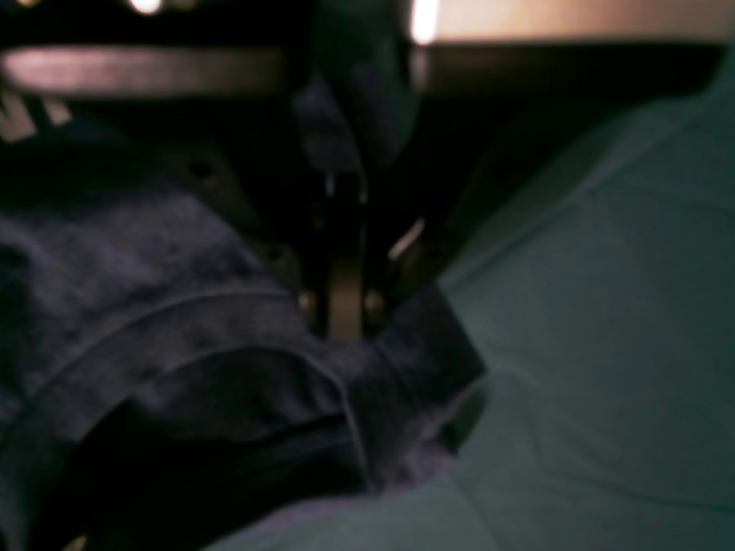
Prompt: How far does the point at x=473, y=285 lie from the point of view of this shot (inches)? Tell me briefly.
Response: Around 8.0 in.

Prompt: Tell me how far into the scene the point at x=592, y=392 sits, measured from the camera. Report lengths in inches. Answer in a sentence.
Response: Its depth is about 8.0 in.

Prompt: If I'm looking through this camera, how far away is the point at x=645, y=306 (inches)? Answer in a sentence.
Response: Its depth is about 7.9 in.

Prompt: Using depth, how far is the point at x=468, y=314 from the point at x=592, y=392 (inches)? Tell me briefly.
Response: Estimated: 2.7 in.

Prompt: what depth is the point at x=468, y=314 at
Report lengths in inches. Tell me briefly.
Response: Maybe 8.0 in.

